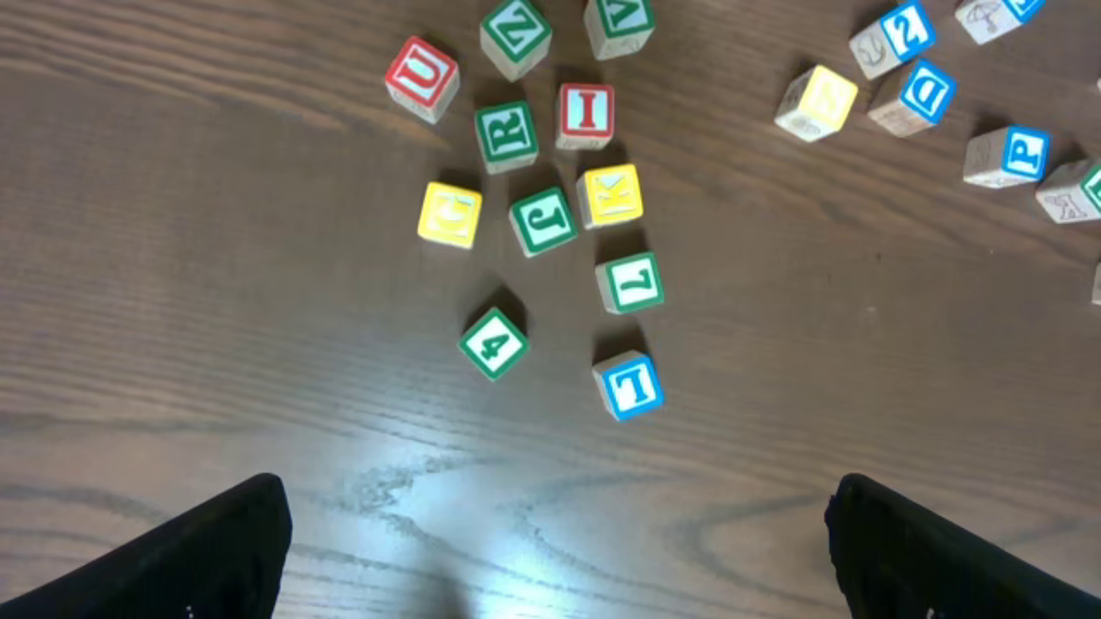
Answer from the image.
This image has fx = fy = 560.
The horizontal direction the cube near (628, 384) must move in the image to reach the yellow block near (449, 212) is left.
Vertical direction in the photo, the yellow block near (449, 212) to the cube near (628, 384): down.
